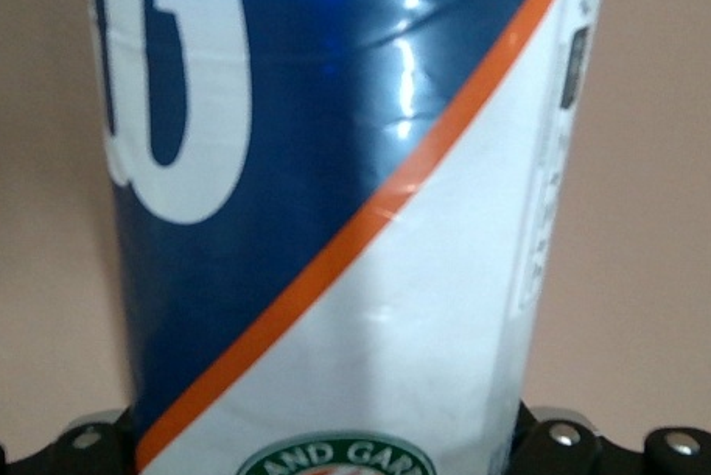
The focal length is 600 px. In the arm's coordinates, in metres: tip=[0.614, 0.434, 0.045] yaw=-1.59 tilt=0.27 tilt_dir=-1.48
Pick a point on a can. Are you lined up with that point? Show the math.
Can: at (336, 162)
Where the gripper would land: (302, 307)
Error right in the picture ≈ -0.015 m, after correcting for the viewing angle (in raw pixels, the point is right of the landing spot)
Error up in the picture ≈ 0.065 m
Picture right, in the arm's axes = (cos(yaw), sin(yaw)) = (cos(-1.59), sin(-1.59)) = (-0.019, -1.000)
Picture up, in the arm's axes = (-sin(yaw), cos(yaw)) = (1.000, -0.019)
Move = error right × picture right + error up × picture up = -0.015 × (-0.019, -1.000) + 0.065 × (1.000, -0.019) = (0.065, 0.014) m
Target = tip + move = (0.614, 0.434) + (0.065, 0.014) = (0.679, 0.448) m
Length of the move = √(0.065² + 0.014²) = 0.066 m
Lined up (within 0.02 m)? 0.066 ≥ 0.02, so no
